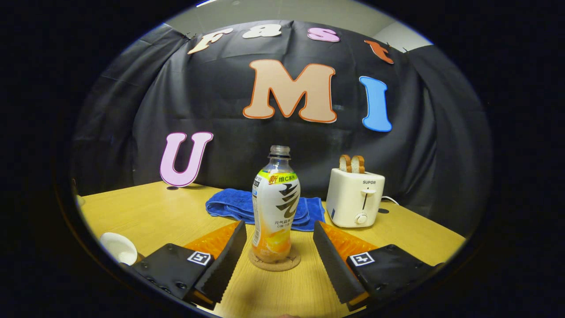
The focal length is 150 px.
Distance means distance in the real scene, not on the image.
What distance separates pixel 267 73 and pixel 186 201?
0.625m

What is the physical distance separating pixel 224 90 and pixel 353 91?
54.2 cm

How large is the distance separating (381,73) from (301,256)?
85.5 cm

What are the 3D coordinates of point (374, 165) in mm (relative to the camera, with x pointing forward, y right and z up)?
(470, 357, -13)

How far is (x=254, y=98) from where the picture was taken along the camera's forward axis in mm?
489

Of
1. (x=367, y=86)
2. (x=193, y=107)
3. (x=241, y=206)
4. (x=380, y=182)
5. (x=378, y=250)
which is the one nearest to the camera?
(x=378, y=250)

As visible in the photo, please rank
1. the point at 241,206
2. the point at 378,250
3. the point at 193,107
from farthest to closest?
1. the point at 193,107
2. the point at 241,206
3. the point at 378,250

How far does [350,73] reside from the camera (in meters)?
0.447

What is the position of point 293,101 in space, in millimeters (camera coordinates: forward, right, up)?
(477, 37, 256)

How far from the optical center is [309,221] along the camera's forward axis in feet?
1.043

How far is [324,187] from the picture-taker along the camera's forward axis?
510 mm

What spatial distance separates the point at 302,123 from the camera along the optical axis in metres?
0.488

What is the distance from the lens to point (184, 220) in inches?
9.88

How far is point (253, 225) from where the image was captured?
11.67 inches

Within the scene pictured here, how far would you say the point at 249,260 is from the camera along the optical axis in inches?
6.75

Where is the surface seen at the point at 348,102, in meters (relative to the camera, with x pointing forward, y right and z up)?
(0.461, 0.253, 0.266)

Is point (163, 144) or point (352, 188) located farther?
point (163, 144)

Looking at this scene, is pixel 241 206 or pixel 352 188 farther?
pixel 241 206

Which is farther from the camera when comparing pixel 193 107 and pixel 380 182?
pixel 193 107

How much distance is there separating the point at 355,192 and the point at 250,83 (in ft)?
1.891

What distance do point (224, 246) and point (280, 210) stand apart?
0.247 ft

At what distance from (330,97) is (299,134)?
0.690 ft

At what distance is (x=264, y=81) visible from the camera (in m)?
0.478
